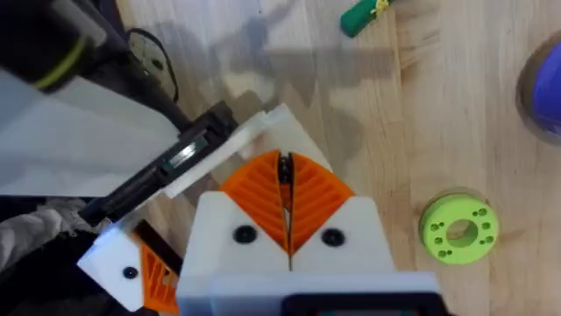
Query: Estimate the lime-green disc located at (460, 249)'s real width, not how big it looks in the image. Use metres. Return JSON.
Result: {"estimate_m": 0.091}
